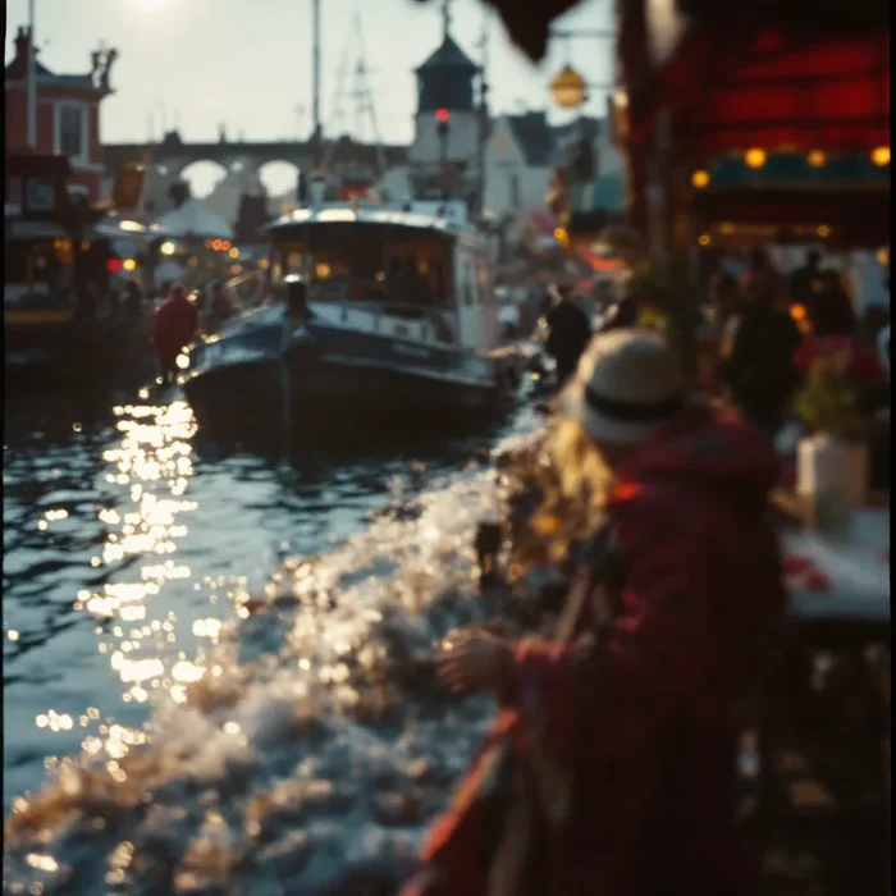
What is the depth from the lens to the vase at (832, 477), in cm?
500.4
